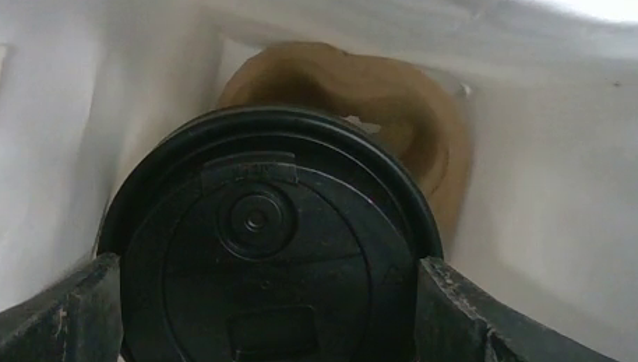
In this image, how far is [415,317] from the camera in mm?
143

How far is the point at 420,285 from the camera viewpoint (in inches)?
5.38

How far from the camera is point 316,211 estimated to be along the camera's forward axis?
0.471 ft

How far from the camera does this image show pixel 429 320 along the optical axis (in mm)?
129

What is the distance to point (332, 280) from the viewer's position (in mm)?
145

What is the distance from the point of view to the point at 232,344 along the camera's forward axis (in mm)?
148

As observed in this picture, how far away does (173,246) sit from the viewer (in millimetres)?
142

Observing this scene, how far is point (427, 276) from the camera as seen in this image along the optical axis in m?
0.131

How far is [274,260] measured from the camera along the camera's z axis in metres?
0.145
